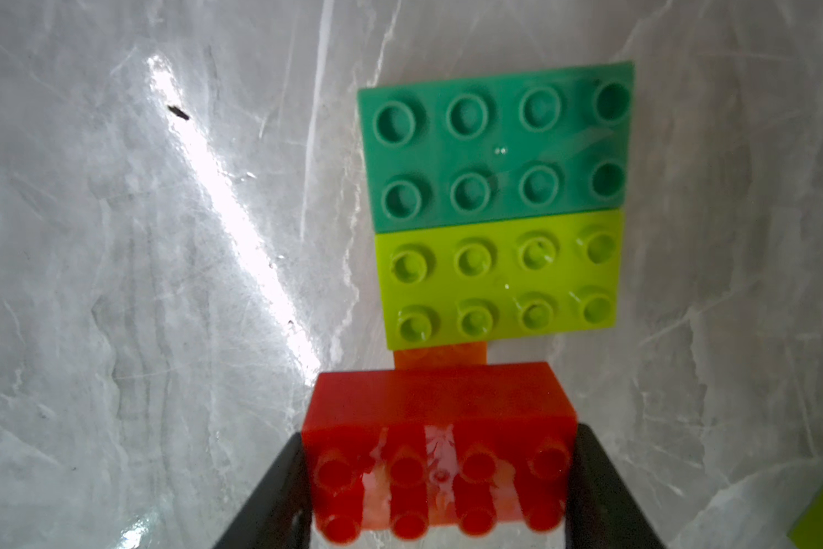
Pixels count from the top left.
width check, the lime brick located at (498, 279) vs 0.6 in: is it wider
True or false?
true
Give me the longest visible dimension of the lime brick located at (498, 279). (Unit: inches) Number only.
2.5
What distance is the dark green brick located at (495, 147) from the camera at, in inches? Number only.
3.4
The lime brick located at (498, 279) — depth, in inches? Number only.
3.8
